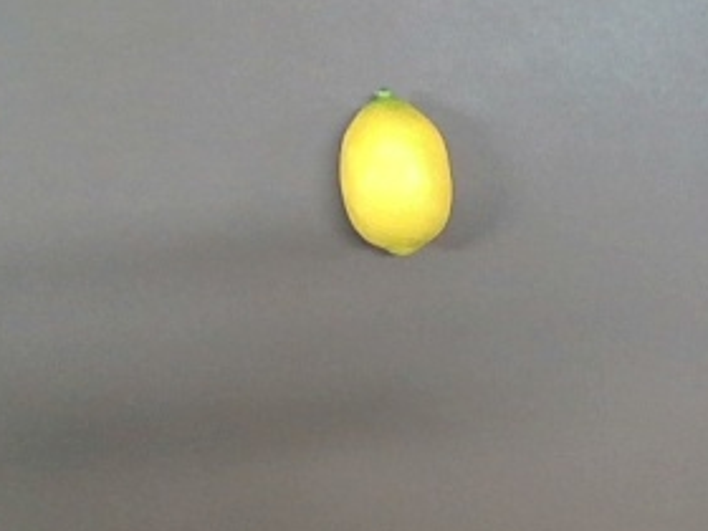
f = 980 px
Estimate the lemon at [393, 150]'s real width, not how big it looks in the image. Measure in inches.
2.4 inches
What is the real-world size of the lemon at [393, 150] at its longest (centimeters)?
8.6 centimeters
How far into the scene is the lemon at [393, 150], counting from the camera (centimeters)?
52.8 centimeters
